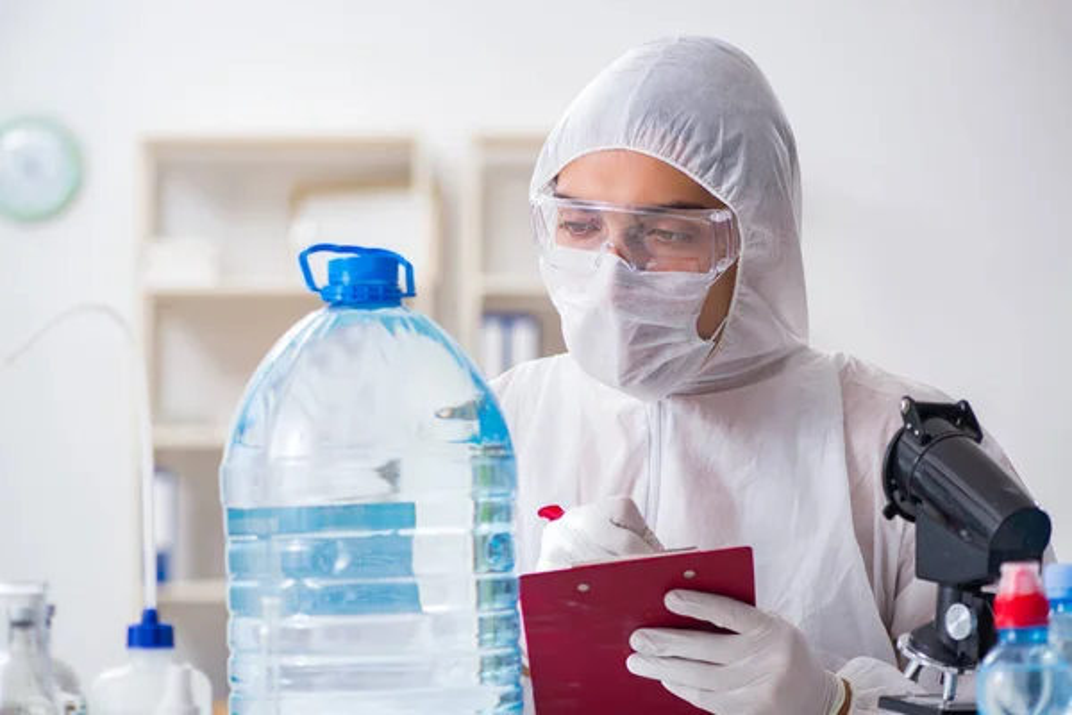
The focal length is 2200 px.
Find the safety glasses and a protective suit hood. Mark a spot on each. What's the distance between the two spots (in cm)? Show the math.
Safety glasses: pixel (635, 236), depth ~ 159.6 cm
Protective suit hood: pixel (724, 159), depth ~ 162.7 cm
Difference in the image plane ~ 8.9 cm
Depth difference = 162.7 - 159.6 = 3.1 cm
Straight-line distance = sqrt(difference in the image plane**2 + depth difference**2) = sqrt(8.9**2 + 3.1**2) = 9.4 cm
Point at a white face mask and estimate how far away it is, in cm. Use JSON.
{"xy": [629, 322], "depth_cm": 161.1}
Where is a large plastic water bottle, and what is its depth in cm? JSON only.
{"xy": [370, 513], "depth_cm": 141.1}
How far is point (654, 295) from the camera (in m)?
1.606
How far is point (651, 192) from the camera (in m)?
1.615
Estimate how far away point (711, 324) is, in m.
1.652
